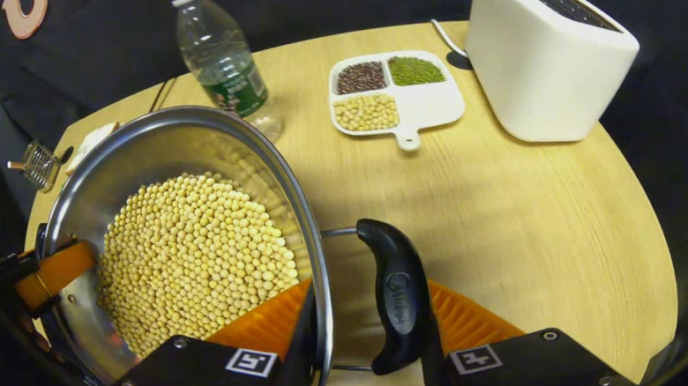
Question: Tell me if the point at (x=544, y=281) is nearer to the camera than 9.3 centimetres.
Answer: No

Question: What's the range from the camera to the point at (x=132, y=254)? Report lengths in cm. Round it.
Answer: 19 centimetres

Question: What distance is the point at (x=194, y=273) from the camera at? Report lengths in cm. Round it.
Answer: 19 centimetres

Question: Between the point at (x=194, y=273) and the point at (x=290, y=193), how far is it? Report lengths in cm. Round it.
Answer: 13 centimetres

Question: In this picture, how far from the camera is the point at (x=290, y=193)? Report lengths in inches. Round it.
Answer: 5 inches

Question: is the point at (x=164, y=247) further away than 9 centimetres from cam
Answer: Yes

